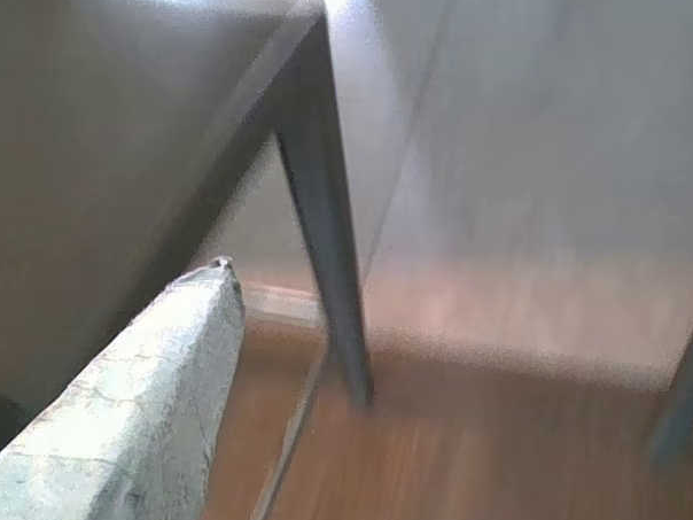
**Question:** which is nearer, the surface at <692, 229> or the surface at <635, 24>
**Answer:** I'd say the surface at <692, 229>.

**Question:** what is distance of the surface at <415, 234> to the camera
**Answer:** Roughly 116 cm from the viewpoint.

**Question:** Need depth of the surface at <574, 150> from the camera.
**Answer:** Around 126 cm.

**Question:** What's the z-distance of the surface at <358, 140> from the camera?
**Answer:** The depth is 132 cm.

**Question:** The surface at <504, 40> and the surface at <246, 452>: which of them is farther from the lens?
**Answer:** I think the surface at <504, 40>.

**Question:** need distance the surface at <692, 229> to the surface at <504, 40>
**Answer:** Somewhere around 58 cm.

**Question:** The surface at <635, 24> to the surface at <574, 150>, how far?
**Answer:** About 43 cm apart.

